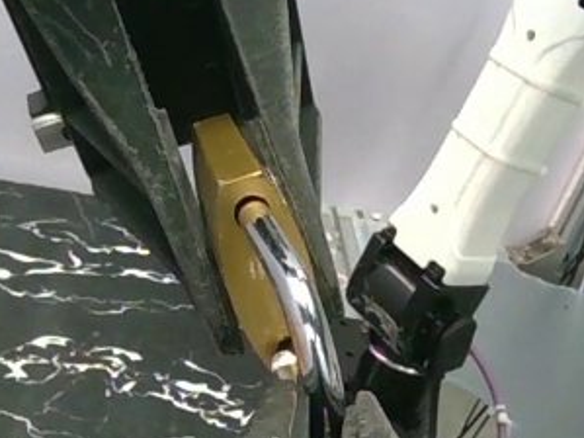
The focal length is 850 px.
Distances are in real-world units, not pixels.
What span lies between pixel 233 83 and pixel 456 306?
1.260ft

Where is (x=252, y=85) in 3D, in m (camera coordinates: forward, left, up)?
(0.192, 0.008, 0.029)

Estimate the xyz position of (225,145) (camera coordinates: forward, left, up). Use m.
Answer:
(0.187, 0.014, 0.015)

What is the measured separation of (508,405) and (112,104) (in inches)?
22.66

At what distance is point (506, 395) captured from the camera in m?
0.700

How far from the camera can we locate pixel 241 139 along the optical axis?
18.9 cm

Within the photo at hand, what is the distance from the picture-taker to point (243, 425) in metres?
0.596

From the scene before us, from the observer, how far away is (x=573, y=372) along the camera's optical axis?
2.482ft

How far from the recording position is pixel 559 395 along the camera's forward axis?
2.357 ft

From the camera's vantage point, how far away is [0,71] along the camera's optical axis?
769mm

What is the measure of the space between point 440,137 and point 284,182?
27.09 inches

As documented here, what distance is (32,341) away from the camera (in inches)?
24.27

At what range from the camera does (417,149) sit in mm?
863

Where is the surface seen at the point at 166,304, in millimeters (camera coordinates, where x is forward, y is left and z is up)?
(691, 101, -70)

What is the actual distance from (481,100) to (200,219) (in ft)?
1.200

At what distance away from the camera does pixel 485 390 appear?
699 mm

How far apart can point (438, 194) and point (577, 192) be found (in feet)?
1.240

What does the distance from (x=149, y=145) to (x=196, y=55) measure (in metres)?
0.043
